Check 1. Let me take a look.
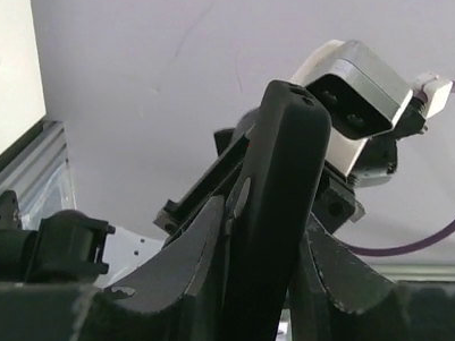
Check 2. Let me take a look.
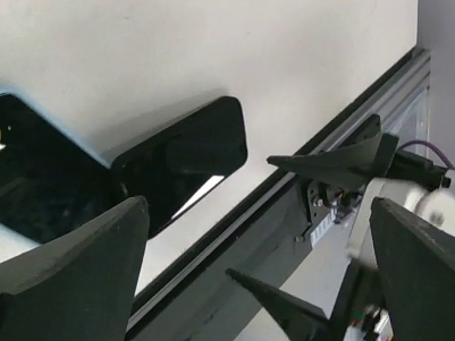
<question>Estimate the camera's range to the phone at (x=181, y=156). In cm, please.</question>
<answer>38 cm</answer>
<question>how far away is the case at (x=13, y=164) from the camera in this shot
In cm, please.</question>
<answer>28 cm</answer>
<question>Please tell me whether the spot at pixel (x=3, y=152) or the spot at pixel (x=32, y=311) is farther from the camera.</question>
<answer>the spot at pixel (x=3, y=152)</answer>
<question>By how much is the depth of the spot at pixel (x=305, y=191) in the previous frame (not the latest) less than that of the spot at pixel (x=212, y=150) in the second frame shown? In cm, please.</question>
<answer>30 cm</answer>
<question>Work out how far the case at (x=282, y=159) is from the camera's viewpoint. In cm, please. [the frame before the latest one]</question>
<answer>10 cm</answer>
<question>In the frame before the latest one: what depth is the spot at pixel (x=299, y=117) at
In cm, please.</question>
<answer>10 cm</answer>
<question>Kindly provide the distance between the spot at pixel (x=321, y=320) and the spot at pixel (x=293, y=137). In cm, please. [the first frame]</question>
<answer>5 cm</answer>
